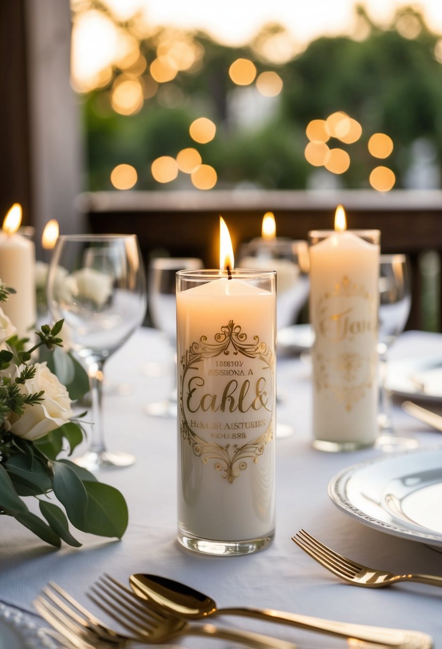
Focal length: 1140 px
Relative to the camera, the lit candle located at (225, 406) sits at a depth of 754mm.
The distance from the camera to the spot at (367, 374) comes out to 1011mm.
In this photo, of the spot at (197, 280) and the wine glass located at (97, 314), the one closer to the camera is the spot at (197, 280).
Depth comparison of the spot at (405, 499) and the spot at (6, 248): the farther is the spot at (6, 248).
